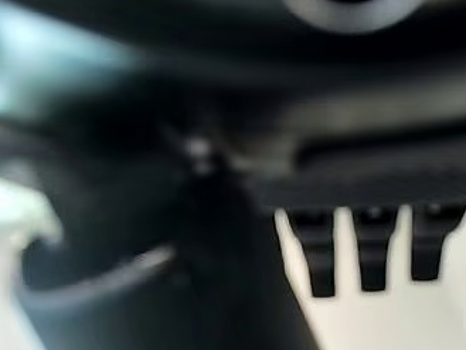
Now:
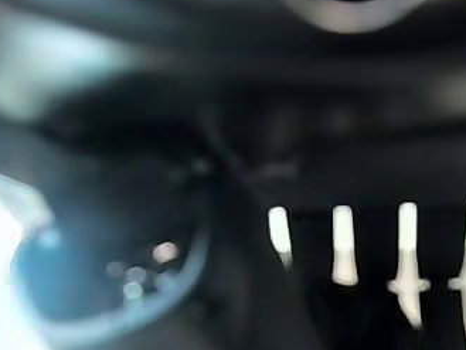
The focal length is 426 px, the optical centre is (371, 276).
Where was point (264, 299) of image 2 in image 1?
on the gripper
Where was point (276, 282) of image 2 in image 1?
on the gripper
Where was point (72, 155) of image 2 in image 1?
on the gripper
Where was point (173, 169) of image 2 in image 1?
on the gripper
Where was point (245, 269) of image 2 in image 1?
on the gripper
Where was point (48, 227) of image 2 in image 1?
on the gripper
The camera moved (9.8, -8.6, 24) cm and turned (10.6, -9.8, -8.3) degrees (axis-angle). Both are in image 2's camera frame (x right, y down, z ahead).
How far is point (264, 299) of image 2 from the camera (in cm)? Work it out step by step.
Same point in image 1: it moves with the camera, so can't triangulate
Estimated depth ≈ 6.1 cm
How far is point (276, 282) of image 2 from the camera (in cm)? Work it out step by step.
Same point in image 1: it moves with the camera, so can't triangulate
Estimated depth ≈ 6.3 cm
